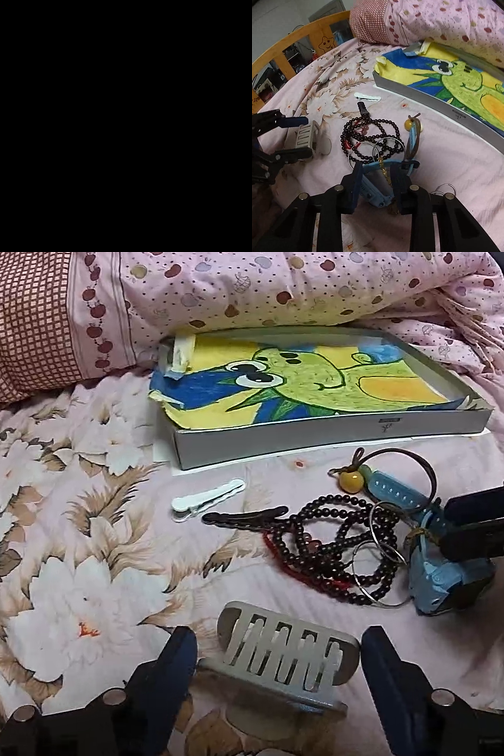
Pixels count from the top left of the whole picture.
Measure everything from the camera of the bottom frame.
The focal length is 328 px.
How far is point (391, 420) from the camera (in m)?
0.255
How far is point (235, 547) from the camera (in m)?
0.190
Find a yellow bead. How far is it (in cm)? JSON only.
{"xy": [351, 480], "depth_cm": 22.5}
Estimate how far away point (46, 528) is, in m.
0.189
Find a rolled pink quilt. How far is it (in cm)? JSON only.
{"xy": [274, 270], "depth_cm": 27.2}
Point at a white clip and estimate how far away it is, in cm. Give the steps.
Pixel: (210, 502)
Opposite edges: (171, 512), (244, 489)
Apparent size = √((244 − 171)² + (512 − 489)²) = 77 px
True size ≈ 5.2 cm
Distance = focal length × true size / apparent size = 328 × 5.2 / 77 = 22.2 cm
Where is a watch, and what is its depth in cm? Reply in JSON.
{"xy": [444, 574], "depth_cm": 15.4}
